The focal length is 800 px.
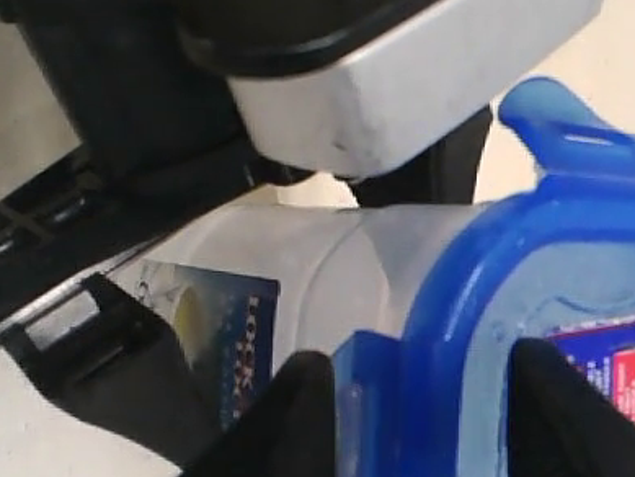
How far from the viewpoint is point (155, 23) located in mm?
120

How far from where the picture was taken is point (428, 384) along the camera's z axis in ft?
0.38

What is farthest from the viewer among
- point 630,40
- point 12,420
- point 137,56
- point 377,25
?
point 630,40

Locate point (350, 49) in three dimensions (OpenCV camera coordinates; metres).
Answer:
(0.003, -0.020, 0.085)

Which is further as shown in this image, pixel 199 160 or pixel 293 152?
pixel 199 160

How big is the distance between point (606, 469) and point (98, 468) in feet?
0.71

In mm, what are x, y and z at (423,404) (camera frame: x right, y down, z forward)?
(16, 24, 118)

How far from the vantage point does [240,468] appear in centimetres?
8.3

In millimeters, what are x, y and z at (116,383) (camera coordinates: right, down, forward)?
(-37, 27, 156)

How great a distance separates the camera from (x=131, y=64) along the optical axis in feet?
0.41

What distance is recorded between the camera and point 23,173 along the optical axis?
0.23 metres

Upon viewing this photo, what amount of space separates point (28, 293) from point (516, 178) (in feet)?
0.74

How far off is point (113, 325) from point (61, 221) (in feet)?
0.08

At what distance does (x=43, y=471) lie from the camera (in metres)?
0.26

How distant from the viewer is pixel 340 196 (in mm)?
284

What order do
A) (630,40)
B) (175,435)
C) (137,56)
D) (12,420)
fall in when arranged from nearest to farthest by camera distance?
(137,56)
(175,435)
(12,420)
(630,40)

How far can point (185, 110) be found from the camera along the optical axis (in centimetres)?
12.9

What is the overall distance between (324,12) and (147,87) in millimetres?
46

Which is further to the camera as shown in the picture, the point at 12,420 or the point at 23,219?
the point at 12,420

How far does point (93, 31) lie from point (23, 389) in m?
0.16

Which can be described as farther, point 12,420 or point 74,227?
point 12,420

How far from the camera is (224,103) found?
0.13 metres

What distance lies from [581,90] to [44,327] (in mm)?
255
